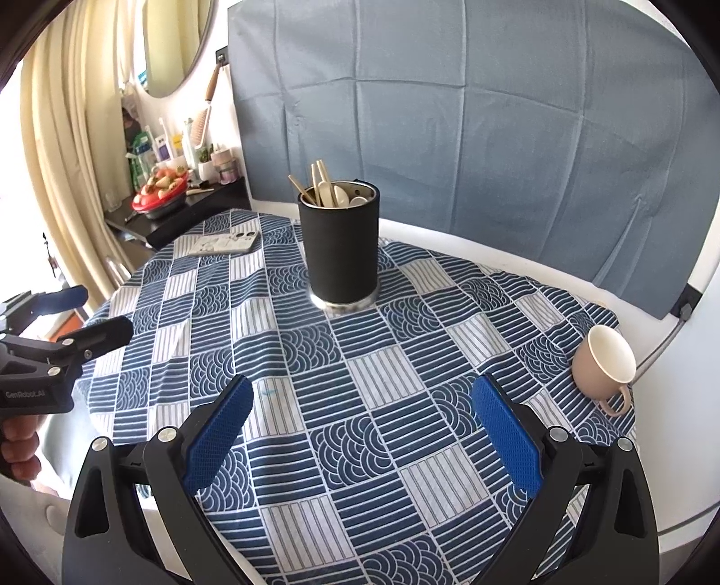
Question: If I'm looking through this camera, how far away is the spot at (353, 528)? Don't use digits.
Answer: twenty centimetres

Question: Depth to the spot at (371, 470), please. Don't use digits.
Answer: twenty-four centimetres

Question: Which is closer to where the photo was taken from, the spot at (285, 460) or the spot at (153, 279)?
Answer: the spot at (285, 460)

